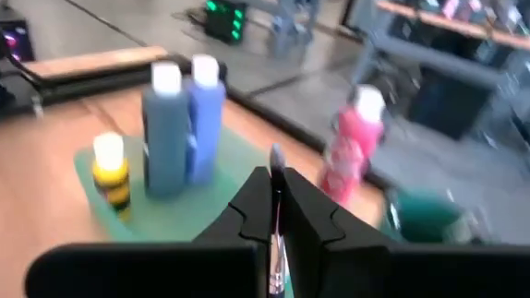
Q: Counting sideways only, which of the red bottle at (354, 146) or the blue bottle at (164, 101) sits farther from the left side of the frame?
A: The red bottle
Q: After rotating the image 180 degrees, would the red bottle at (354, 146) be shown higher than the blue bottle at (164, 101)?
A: Yes
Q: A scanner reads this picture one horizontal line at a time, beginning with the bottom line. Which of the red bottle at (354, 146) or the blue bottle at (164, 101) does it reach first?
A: The red bottle
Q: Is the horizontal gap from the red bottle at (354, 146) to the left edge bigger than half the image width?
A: Yes
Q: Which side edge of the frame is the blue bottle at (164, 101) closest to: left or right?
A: Left
